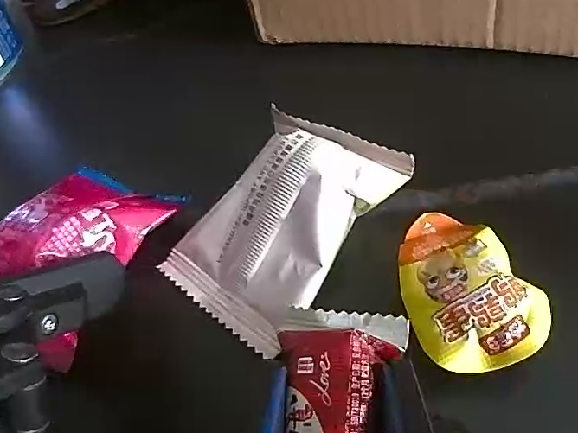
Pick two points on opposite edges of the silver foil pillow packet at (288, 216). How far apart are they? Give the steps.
Actual span ≈ 6.7 cm
Edge pixels: (213, 317), (351, 135)
Apparent span = √((351 - 213)² + (317 - 135)²) = 228 px
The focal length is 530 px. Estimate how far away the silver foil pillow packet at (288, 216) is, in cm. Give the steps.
Distance from the camera = focal length × actual span / apparent span = 530 × 6.7 / 228 = 15.6 cm
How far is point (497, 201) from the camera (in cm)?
16.7
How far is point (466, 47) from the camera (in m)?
0.217
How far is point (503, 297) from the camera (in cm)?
12.8
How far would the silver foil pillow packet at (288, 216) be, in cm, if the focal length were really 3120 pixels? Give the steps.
Distance from the camera = focal length × actual span / apparent span = 3120 × 6.7 / 228 = 91.7 cm
